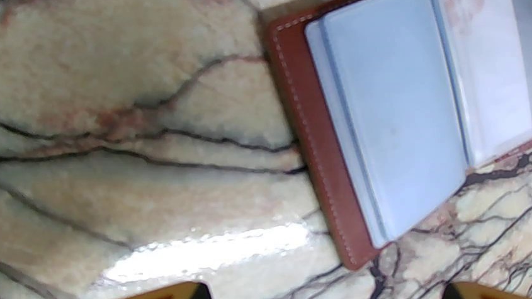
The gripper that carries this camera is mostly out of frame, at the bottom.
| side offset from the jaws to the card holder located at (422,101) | Right by 4.7 centimetres |
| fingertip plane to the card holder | 8.6 centimetres |
